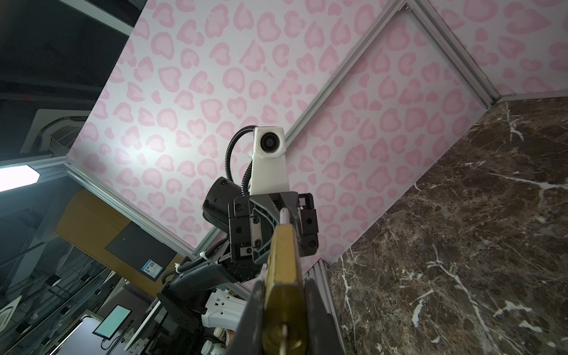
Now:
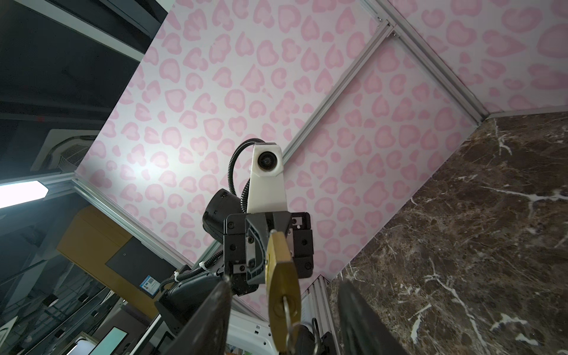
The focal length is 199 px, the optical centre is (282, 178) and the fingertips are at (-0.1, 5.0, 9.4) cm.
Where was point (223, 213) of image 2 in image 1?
[224, 201]
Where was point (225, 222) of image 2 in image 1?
[232, 205]
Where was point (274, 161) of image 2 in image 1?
[277, 142]
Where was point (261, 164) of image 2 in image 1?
[264, 146]
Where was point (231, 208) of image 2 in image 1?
[231, 195]
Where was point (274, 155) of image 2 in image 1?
[276, 136]
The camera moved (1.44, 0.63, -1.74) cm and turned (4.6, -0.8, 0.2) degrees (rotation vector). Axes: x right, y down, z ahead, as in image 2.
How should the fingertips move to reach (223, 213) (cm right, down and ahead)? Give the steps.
Match in image 1: (224, 201)
Lens distortion: small
Corrected for the turn = (224, 201) rotated by (-4.6, 0.8, -0.2) degrees = (226, 217)
Shift in y = 217 − 213 = 4 px, too small to triangulate
Estimated depth ≈ 29.7 cm
Right of the camera ≈ -8.8 cm
Down from the camera ≈ 5.0 cm
Offset = (right, down, depth) − fingertips = (-8.8, 5.0, 29.7) − (-0.1, 5.0, 9.4) = (-8.7, 0.0, 20.3) cm
Between the fingers? no
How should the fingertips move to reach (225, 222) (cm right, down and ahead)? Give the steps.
Match in image 1: (232, 205)
Lens distortion: small
Corrected for the turn = (232, 205) rotated by (-4.6, 0.8, -0.2) degrees = (234, 222)
Shift in x = 234 − 225 = 9 px, too small to triangulate
Estimated depth ≈ 22.5 cm
Right of the camera ≈ -6.4 cm
Down from the camera ≈ 4.7 cm
Offset = (right, down, depth) − fingertips = (-6.4, 4.7, 22.5) − (-0.1, 5.0, 9.4) = (-6.3, -0.3, 13.1) cm
Between the fingers? no
